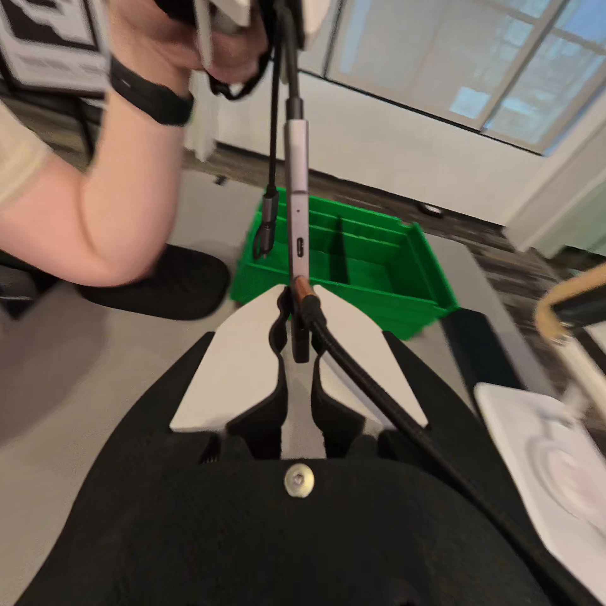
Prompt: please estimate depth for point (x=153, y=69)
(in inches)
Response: Roughly 7.7 inches.

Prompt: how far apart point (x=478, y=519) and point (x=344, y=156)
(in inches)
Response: Roughly 117.2 inches.

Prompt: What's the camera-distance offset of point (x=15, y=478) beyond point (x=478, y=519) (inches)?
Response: Roughly 6.2 inches.

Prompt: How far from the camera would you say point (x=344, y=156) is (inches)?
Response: Roughly 101.2 inches.

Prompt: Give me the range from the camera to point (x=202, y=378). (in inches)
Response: Roughly 3.0 inches.

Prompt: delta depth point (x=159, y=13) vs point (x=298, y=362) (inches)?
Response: Roughly 1.1 inches.

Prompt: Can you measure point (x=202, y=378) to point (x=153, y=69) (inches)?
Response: Roughly 9.8 inches.

